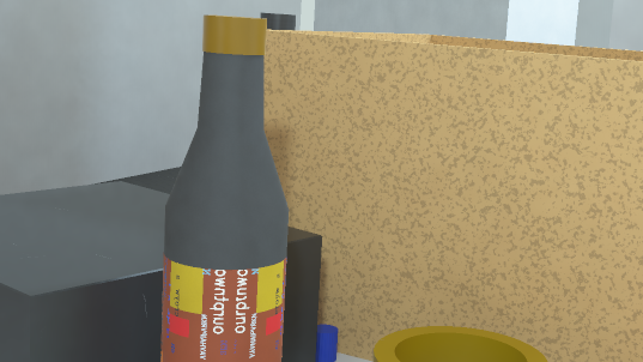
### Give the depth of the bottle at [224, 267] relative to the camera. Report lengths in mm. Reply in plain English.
By my estimate, the bottle at [224, 267] is 436 millimeters from the camera.

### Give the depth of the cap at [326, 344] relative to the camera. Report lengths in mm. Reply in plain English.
By my estimate, the cap at [326, 344] is 630 millimeters from the camera.

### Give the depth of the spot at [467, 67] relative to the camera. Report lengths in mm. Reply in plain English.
By my estimate, the spot at [467, 67] is 576 millimeters from the camera.

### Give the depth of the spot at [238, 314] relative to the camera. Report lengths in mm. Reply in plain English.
By my estimate, the spot at [238, 314] is 441 millimeters from the camera.

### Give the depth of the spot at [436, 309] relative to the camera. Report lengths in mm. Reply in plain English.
By my estimate, the spot at [436, 309] is 610 millimeters from the camera.

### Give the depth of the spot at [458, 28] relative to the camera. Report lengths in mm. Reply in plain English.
By my estimate, the spot at [458, 28] is 1873 millimeters from the camera.

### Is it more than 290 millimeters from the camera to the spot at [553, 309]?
Yes.

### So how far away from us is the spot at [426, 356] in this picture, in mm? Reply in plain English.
From where the picture was taken, the spot at [426, 356] is about 562 millimeters away.

